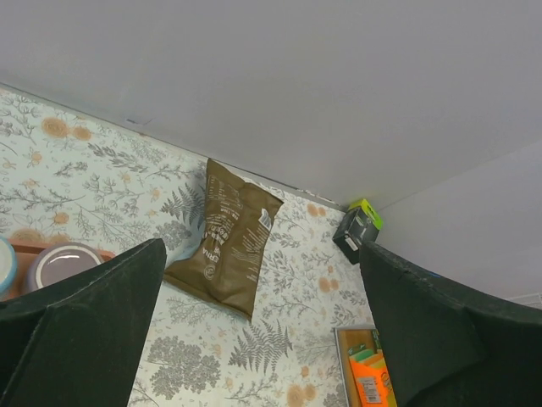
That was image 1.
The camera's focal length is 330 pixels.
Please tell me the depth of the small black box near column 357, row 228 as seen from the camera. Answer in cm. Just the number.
91

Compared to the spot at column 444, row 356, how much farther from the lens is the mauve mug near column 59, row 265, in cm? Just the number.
31

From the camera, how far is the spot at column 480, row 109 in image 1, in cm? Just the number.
68

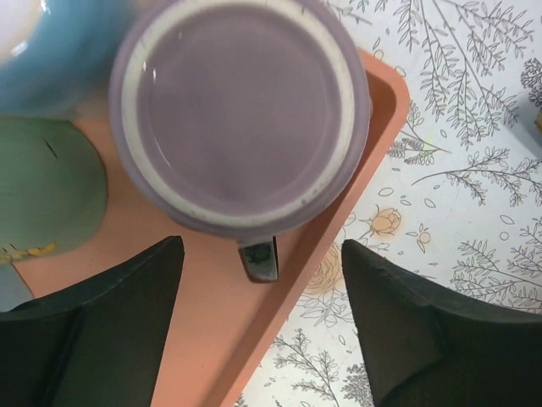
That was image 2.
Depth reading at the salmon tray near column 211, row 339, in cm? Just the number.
21

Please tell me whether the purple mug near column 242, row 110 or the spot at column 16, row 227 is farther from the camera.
spot at column 16, row 227

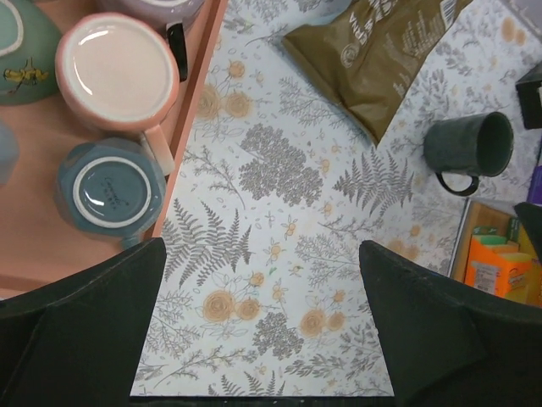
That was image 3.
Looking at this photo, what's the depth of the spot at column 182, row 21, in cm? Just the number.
26

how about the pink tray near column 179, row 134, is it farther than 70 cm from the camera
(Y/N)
N.

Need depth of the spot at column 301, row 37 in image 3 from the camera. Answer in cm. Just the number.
37

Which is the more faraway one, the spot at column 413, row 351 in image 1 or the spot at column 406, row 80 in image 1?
spot at column 406, row 80 in image 1

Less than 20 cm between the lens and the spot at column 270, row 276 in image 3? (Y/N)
N.

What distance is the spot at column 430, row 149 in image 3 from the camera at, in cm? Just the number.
51

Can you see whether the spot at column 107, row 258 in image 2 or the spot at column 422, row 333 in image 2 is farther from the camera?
spot at column 107, row 258 in image 2

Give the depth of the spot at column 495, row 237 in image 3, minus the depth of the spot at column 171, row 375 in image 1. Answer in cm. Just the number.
8

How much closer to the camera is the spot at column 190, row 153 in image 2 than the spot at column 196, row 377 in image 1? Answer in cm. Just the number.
43

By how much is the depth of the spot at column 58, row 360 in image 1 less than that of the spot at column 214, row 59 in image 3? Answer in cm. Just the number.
29

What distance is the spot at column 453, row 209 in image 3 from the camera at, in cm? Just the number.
57

